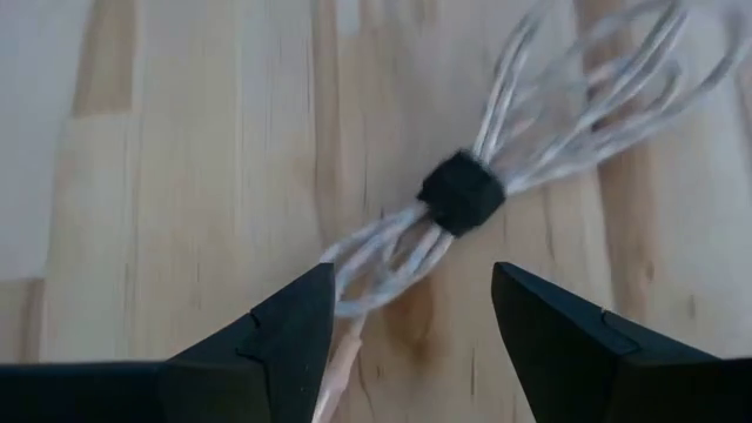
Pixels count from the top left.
How wide is the black strap, for grasping purposes? (Unit: inches)
0.9 inches.

what depth is the black strap at
(Unit: inches)
4.6 inches.

